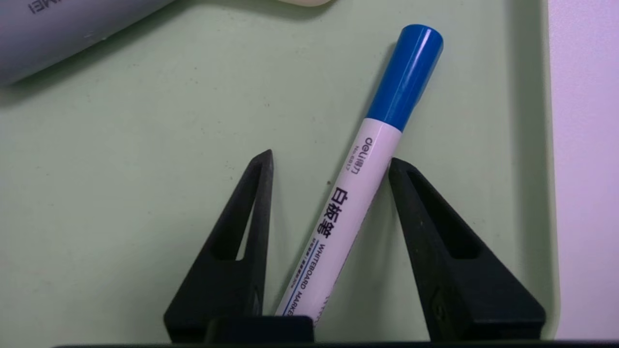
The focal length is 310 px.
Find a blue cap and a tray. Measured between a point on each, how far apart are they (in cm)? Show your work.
Blue cap: pixel (418, 50), depth ≈ 11.2 cm
Tray: pixel (235, 78), depth ≈ 12.4 cm
Offset in the image plane ≈ 6.9 cm
Depth offset = 12.4 − 11.2 = 1.2 cm
Distance = √(offset in the image plane² + depth offset²) = √(6.9² + 1.2²) = 7.0 cm
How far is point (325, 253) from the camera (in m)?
0.114
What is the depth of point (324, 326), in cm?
13.1
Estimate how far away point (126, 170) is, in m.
0.125
